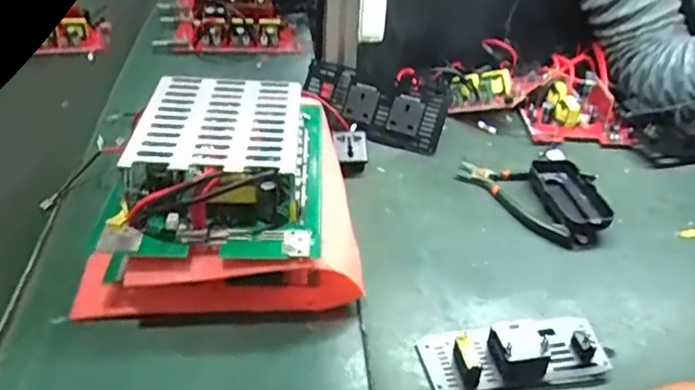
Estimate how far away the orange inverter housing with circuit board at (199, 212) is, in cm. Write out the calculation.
Edge pixels: (77, 289), (365, 291)
Physical size: about 26.9 cm
Size in pixels = sqrt((365 - 77)^2 + (291 - 289)^2) = 288 px
Focal length: about 580 px
Depth = focal length * physical size / size in pixels = 580 * 26.9 / 288 = 54.2 cm
